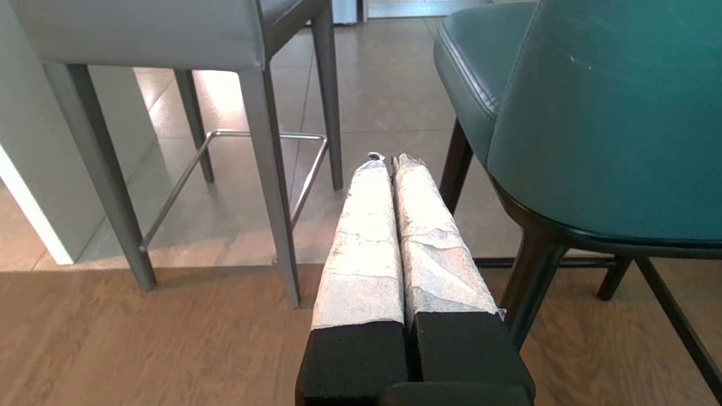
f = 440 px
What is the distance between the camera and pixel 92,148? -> Approximately 75.5 centimetres
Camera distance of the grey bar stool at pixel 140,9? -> Approximately 58.4 centimetres
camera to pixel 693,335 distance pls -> Approximately 66.8 centimetres
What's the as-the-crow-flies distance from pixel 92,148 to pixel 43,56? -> Approximately 16.5 centimetres
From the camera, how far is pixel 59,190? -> Approximately 99.7 centimetres
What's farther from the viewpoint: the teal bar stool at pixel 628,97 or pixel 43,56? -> Pixel 43,56
